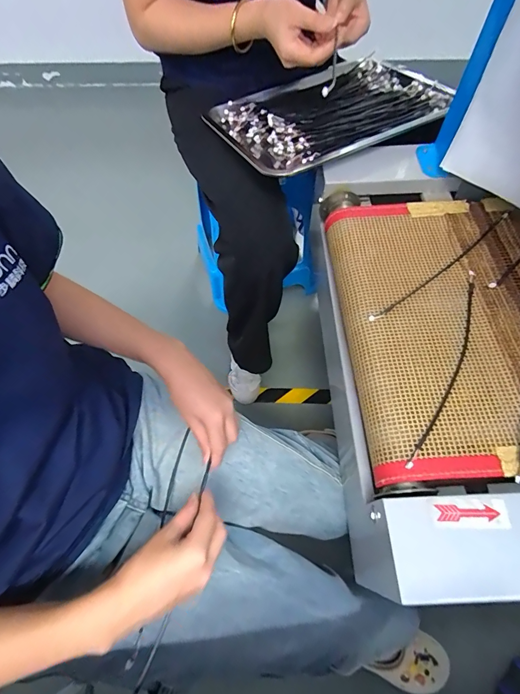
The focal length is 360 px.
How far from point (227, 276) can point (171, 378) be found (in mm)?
396

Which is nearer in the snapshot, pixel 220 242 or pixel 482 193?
pixel 482 193

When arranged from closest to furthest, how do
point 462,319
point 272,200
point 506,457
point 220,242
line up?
1. point 506,457
2. point 462,319
3. point 272,200
4. point 220,242

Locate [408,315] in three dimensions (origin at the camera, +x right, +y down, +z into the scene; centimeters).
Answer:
(18.7, -4.0, 46.0)

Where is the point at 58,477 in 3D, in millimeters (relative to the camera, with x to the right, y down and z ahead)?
(-187, 121, 337)

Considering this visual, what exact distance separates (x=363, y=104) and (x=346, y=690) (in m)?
1.208

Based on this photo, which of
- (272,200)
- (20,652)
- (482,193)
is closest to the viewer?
(20,652)

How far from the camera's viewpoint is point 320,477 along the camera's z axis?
1.683 feet

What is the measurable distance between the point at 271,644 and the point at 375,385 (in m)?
0.314

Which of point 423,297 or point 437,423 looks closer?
point 437,423

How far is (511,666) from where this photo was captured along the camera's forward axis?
2.418ft

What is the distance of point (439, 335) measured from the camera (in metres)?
0.445

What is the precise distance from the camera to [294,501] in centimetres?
48.7

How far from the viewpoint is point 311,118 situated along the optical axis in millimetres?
631

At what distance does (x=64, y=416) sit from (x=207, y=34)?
0.641 meters

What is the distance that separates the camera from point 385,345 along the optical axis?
0.443 meters

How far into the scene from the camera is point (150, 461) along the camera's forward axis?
0.436 meters

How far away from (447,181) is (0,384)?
635mm

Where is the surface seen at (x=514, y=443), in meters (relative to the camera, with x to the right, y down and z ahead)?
(0.266, 0.102, 0.381)

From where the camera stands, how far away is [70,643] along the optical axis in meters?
0.285

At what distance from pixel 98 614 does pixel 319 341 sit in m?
0.962

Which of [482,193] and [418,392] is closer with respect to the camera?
[418,392]

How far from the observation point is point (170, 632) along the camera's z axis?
0.379 metres
